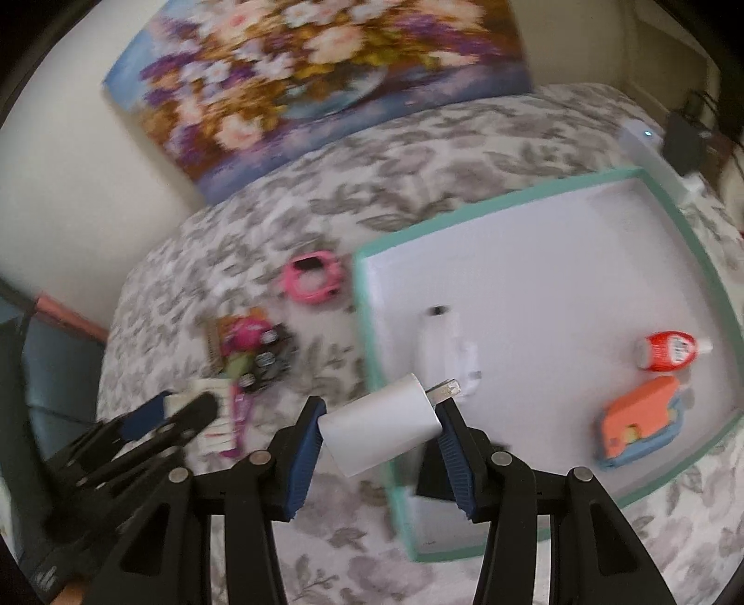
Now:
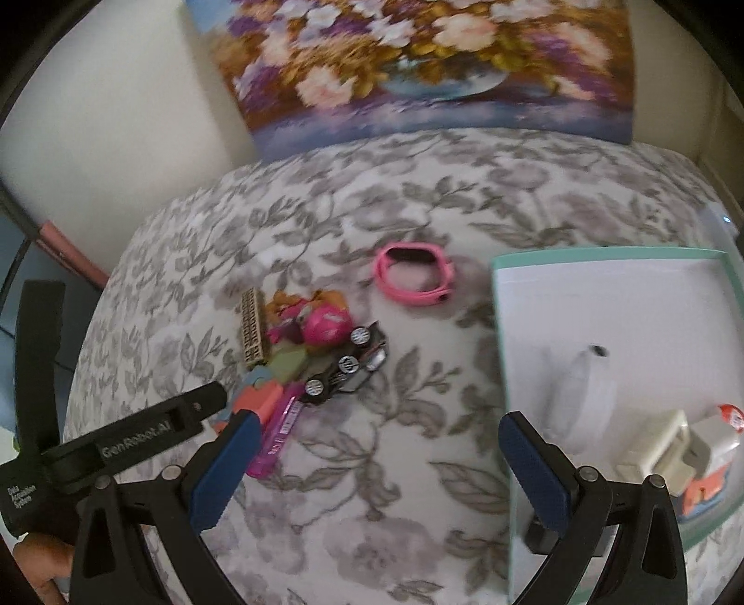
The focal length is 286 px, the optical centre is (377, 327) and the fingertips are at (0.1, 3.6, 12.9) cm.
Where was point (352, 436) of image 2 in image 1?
[283, 413]
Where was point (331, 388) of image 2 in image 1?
[259, 379]
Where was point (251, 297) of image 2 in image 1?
[212, 324]
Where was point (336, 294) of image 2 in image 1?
[257, 309]
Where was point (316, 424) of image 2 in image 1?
[261, 409]
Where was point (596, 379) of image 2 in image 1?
[433, 336]
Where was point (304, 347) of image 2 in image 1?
[246, 353]
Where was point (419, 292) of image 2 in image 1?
[313, 292]
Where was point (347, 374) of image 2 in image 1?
[264, 367]
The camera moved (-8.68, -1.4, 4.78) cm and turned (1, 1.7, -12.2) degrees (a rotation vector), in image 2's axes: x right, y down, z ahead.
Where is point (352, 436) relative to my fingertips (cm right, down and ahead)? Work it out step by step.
In image 1: (283, 413)
Lens distortion: too large to triangulate
Estimated depth ≈ 18.4 cm
Right of the camera ≈ -1.7 cm
Down from the camera ≈ 7.4 cm
From the fingertips = (right, down, depth) - fingertips = (-1.7, 7.4, 18.4) - (0.1, 3.6, 12.9) = (-1.8, 3.8, 5.5) cm
If I closed now, would that point be between the fingertips? no
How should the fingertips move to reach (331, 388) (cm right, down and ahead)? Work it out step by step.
In image 1: (259, 379)
Lens distortion: too large to triangulate
Estimated depth ≈ 17.6 cm
Right of the camera = (x - centre x) × depth / focal length = (331 - 377) × 17.6 / 286 = -2.8 cm
Down from the camera = (y - centre y) × depth / focal length = (388 - 327) × 17.6 / 286 = 3.8 cm
From the fingertips = (right, down, depth) - fingertips = (-2.8, 3.8, 17.6) - (0.1, 3.6, 12.9) = (-2.9, 0.2, 4.7) cm
If I closed now, would that point be between the fingertips? no
